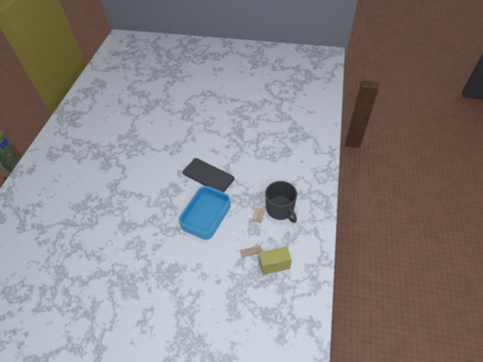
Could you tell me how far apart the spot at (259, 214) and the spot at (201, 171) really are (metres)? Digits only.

0.236

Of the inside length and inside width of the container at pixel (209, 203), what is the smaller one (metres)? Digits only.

0.090

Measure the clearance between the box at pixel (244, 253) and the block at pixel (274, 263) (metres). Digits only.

0.023

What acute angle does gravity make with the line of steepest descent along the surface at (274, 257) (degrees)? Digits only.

90

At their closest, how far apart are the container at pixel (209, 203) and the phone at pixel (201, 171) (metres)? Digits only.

0.010

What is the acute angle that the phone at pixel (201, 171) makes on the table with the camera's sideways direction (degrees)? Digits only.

33

